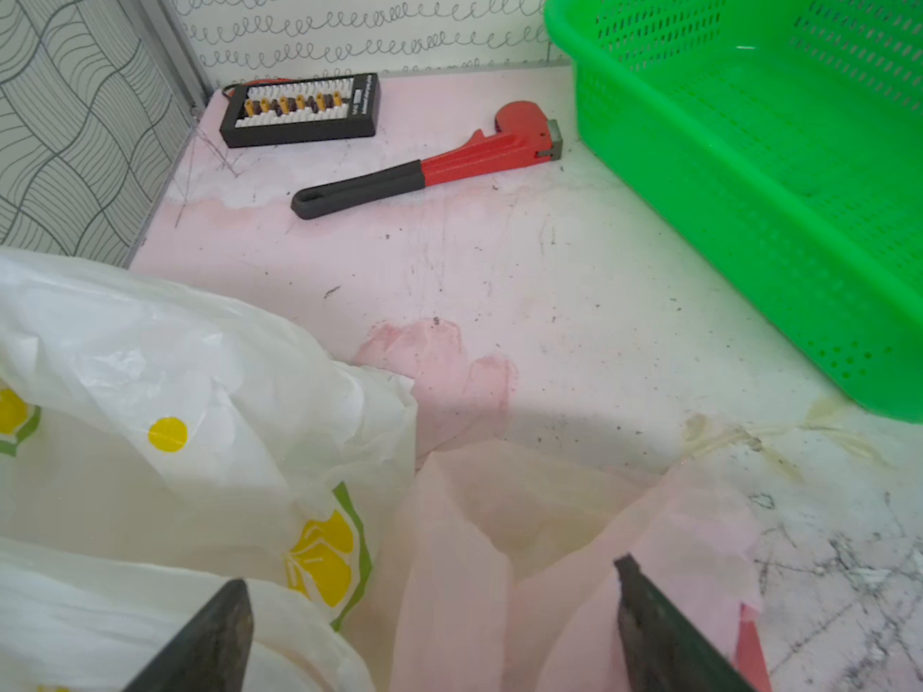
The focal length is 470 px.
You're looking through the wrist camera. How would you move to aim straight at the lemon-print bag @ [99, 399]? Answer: left: 106 mm, up: 4 mm
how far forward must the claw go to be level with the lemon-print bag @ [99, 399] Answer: about 63 mm
